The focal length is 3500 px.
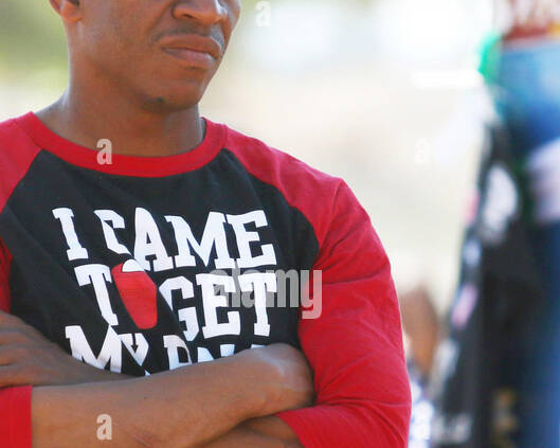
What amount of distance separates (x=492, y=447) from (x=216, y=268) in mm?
3784

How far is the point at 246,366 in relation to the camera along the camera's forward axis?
4.33 m

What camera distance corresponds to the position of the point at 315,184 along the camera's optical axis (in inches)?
184

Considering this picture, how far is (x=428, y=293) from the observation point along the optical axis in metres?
9.84

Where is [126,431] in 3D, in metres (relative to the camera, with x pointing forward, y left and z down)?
(4.17, 0.18, 0.25)

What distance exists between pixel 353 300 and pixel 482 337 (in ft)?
10.8

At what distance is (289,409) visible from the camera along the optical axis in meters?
4.40

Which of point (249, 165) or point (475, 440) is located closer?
point (249, 165)

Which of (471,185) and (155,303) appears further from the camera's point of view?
(471,185)

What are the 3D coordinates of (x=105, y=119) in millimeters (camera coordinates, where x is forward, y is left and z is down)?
(4526, 226, -135)

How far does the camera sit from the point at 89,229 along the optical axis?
14.3 feet

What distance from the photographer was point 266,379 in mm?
4340

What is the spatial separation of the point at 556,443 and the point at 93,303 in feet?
11.6

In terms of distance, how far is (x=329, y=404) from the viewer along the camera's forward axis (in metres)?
4.47

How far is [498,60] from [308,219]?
3688mm

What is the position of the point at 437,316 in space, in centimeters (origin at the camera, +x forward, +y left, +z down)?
(1018, -46, 27)

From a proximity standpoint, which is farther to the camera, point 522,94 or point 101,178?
point 522,94

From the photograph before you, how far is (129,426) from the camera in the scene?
164 inches

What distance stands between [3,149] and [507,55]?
3.82 metres

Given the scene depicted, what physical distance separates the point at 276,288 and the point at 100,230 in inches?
10.7

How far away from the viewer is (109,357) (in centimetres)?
437
